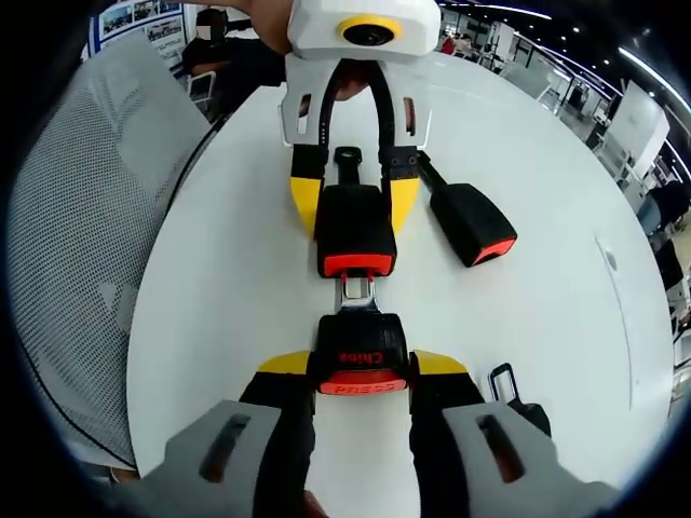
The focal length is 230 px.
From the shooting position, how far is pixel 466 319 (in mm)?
146

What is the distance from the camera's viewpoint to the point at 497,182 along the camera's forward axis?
0.767 ft

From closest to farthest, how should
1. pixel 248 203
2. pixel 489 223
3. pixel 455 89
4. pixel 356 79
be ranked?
pixel 356 79
pixel 489 223
pixel 248 203
pixel 455 89

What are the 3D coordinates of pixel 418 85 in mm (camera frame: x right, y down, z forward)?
(42, -111, 113)

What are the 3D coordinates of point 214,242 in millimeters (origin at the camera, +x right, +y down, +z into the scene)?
(-115, -13, 166)

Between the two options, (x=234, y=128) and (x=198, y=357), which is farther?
(x=234, y=128)

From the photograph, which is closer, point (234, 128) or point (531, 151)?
point (234, 128)

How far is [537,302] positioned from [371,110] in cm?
33.6

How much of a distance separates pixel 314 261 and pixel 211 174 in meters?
0.172

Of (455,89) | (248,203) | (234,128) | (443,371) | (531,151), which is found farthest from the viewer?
(455,89)

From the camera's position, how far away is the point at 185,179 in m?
0.206

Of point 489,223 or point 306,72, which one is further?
point 489,223

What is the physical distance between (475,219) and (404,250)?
6.2 cm

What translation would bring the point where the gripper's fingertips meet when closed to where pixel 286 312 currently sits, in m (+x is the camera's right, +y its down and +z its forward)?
(-0.047, -0.026, 0.017)

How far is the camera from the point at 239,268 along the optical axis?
0.156 meters

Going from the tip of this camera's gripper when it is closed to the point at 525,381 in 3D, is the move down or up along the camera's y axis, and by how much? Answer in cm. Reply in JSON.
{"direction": "down", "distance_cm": 3.4}

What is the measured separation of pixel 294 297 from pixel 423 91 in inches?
6.42

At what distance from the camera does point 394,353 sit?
0.368ft

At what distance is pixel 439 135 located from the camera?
274 millimetres

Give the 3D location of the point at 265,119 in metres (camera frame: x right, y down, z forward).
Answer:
(-0.131, -0.207, 0.279)

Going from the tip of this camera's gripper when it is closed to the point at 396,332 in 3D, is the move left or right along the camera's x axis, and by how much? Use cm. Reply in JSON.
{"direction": "right", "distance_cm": 2.0}

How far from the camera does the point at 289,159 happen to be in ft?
0.738

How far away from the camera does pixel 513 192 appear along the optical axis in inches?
9.05

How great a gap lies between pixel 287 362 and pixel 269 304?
0.059 meters

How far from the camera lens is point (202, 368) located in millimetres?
115

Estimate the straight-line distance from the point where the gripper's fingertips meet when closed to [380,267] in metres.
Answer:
0.061

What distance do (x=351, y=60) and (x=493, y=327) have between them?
21.7 cm
